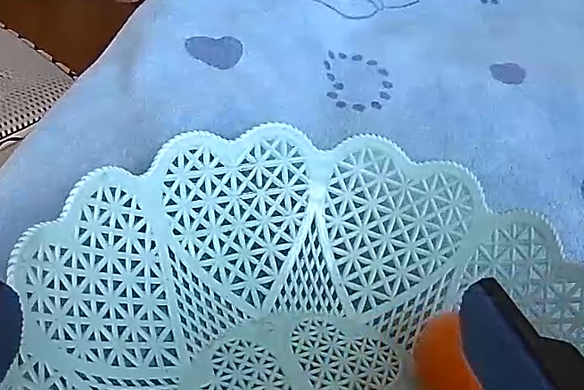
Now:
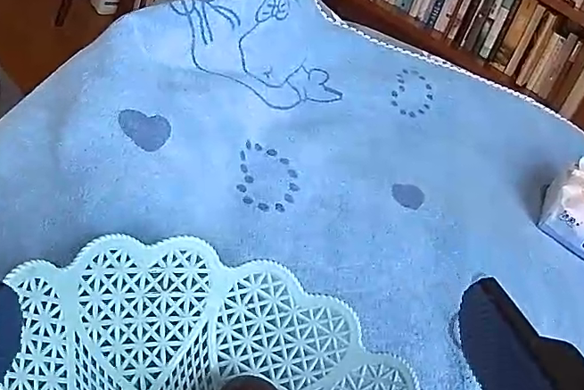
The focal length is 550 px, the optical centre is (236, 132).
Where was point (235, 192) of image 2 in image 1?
[326, 99]
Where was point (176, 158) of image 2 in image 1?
[255, 74]
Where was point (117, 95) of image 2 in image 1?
[180, 28]
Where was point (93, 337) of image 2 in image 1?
[189, 251]
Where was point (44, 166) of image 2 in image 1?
[117, 104]
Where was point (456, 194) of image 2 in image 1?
[557, 64]
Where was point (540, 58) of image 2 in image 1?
out of view
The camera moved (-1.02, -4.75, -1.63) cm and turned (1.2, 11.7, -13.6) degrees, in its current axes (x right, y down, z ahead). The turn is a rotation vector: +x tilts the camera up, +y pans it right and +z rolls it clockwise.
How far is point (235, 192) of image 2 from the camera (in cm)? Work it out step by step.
Match in image 1: (326, 99)
Lens distortion: small
With the camera's turn undone = (326, 99) rotated by (-1.2, -11.7, 13.6) degrees = (218, 119)
Disparity in y = 119 − 192 = -73 px
Pixels from centre = 119 − 132 = -13 px
Depth = (focal length × move down − pixels from centre × move ahead) / disparity = (550 × (-4.75) − (-13) × (-1.63)) / (-73) = (-2612.5 − 21.19) / (-73) = -2633.69 / (-73) = 36.1 cm
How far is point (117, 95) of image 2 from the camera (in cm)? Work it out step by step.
Match in image 1: (180, 28)
Lens distortion: small
With the camera's turn undone = (180, 28) rotated by (-1.2, -11.7, 13.6) degrees = (90, 12)
Disparity in y = 12 − 95 = -83 px
Pixels from centre = 12 − 132 = -120 px
Depth = (focal length × move down − pixels from centre × move ahead) / disparity = (550 × (-4.75) − (-120) × (-1.63)) / (-83) = (-2612.5 − 195.6) / (-83) = -2808.1 / (-83) = 33.8 cm
